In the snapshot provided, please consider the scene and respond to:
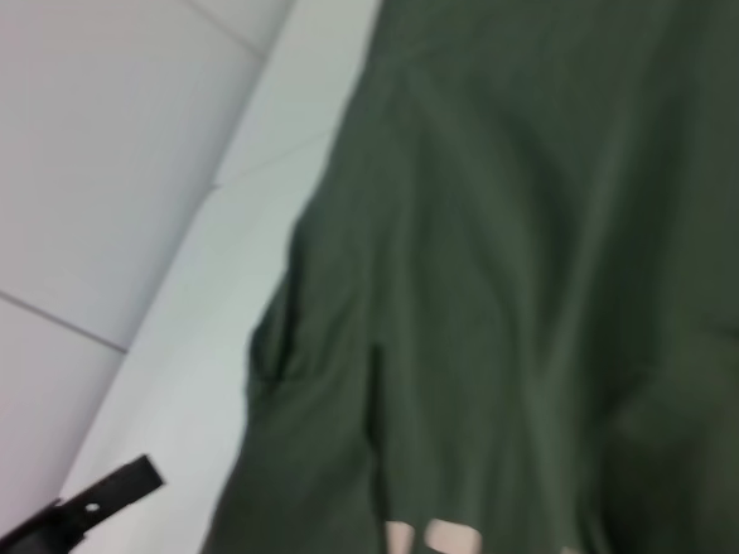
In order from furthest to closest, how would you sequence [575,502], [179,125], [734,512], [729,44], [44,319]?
[179,125] > [44,319] > [729,44] > [575,502] > [734,512]

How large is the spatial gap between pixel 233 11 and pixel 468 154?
1.978 ft

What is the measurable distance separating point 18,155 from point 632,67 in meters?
0.638

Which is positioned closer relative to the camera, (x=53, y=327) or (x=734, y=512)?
(x=734, y=512)

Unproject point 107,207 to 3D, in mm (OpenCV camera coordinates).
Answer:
(-283, -75, 833)

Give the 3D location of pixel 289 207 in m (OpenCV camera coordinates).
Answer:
(-0.068, -0.059, 0.651)

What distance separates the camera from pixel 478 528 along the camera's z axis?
30.0cm

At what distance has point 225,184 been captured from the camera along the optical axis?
0.838 m

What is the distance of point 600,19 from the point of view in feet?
1.360

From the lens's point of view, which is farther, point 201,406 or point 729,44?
point 201,406

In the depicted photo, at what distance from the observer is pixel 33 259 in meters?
0.785

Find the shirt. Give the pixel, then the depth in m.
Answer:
(530, 234), 0.356 m

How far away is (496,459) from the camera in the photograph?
0.310 meters

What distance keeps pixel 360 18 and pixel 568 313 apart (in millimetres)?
523

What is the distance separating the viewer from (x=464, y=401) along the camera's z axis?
34.3cm

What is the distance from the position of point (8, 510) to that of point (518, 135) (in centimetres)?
62.8

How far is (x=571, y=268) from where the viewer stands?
0.323 m

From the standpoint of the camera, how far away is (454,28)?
0.552 metres
